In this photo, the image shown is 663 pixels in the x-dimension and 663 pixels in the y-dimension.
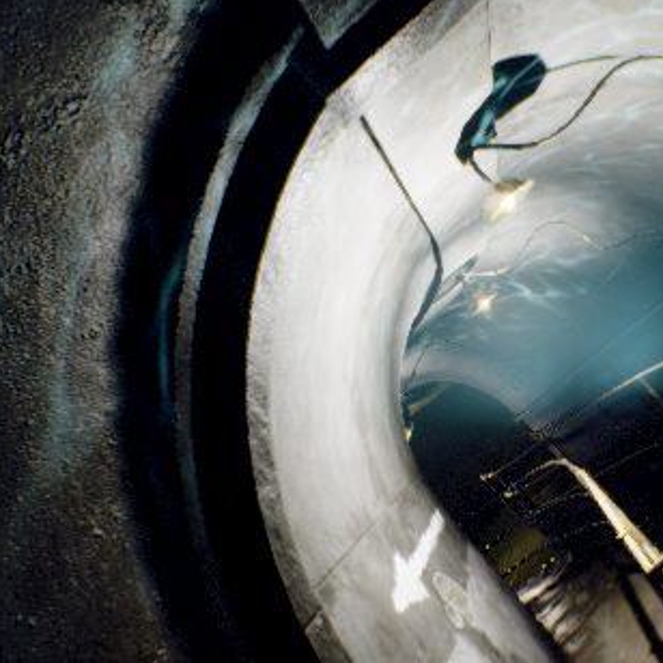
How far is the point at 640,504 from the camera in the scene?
10.3 metres

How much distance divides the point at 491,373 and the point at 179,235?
1071 cm

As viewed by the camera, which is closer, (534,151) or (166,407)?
(166,407)

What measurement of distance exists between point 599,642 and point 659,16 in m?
5.24

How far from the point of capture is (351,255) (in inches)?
186

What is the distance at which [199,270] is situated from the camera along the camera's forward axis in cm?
279

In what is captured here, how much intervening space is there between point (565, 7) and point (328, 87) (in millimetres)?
1989

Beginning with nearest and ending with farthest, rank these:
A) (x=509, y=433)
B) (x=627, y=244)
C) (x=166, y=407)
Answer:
1. (x=166, y=407)
2. (x=627, y=244)
3. (x=509, y=433)

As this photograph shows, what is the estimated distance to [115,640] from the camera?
2.08 m

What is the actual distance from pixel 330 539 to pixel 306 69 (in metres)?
2.53

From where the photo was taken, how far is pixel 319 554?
3.74 metres

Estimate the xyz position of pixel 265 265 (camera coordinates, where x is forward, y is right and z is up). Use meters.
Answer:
(2.82, -0.23, 0.26)

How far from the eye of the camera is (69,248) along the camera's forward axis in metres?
2.06

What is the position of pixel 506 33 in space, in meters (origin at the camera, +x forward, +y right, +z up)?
(3.89, 1.03, 1.74)

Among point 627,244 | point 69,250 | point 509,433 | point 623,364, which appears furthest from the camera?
point 509,433

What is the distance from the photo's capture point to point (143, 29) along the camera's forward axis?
6.71 ft

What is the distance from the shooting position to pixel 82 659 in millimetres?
1941

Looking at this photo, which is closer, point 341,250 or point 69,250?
point 69,250

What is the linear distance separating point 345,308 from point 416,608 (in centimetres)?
209

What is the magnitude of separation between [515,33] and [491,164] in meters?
1.75

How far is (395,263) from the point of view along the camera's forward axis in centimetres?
602

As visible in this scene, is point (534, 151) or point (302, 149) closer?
point (302, 149)

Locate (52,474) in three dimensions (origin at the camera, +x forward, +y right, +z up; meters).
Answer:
(2.01, -0.71, -0.38)
